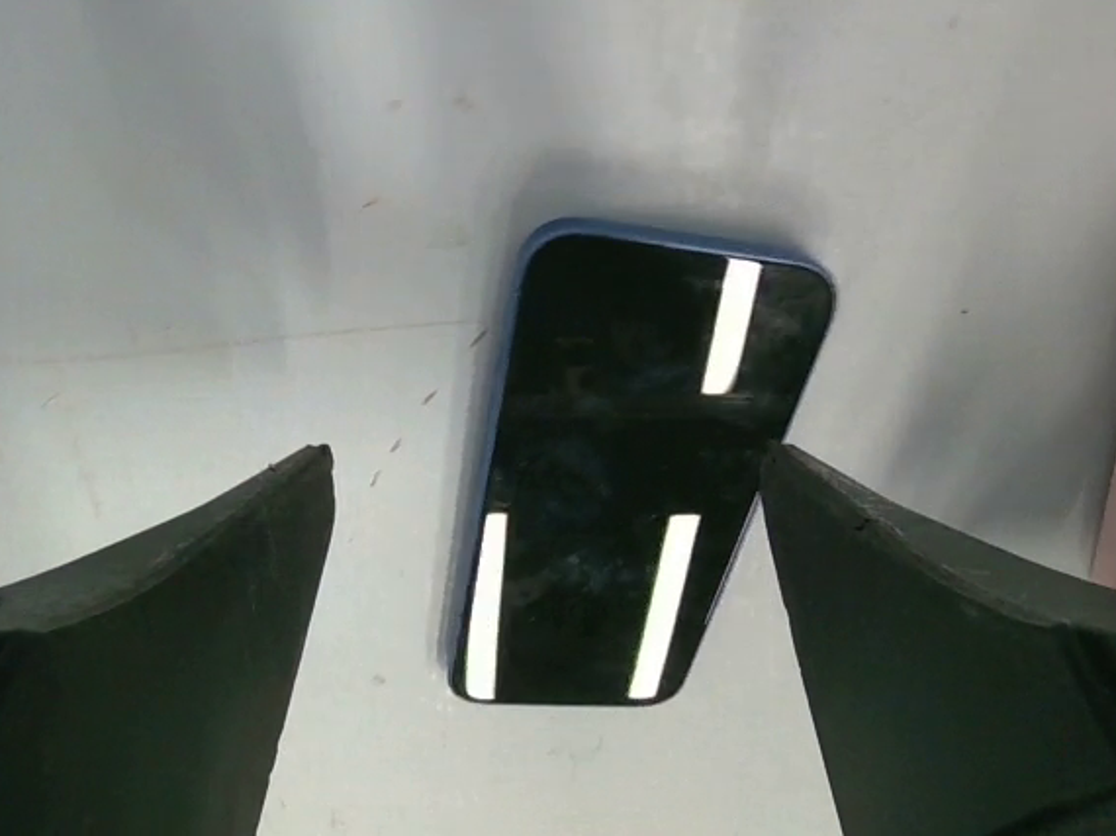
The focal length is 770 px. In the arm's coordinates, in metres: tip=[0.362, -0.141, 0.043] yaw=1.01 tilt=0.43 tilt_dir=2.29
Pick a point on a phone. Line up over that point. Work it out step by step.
Phone: pixel (656, 355)
Where the gripper would land: (527, 396)
Gap right in the image ≈ 0.029 m
Gap up in the image ≈ 0.009 m
Image right, in the arm's axes = (cos(yaw), sin(yaw)) = (cos(1.01), sin(1.01)) = (0.532, 0.847)
Image up, in the arm's axes = (-sin(yaw), cos(yaw)) = (-0.847, 0.532)
Move = gap right × image right + gap up × image up = 0.029 × (0.532, 0.847) + 0.009 × (-0.847, 0.532) = (0.008, 0.029) m
Goal = tip + move = (0.362, -0.141) + (0.008, 0.029) = (0.370, -0.112) m
Length of the move = √(0.008² + 0.029²) = 0.030 m
Already lined up (within 0.02 m)? 0.030 ≥ 0.02, so no
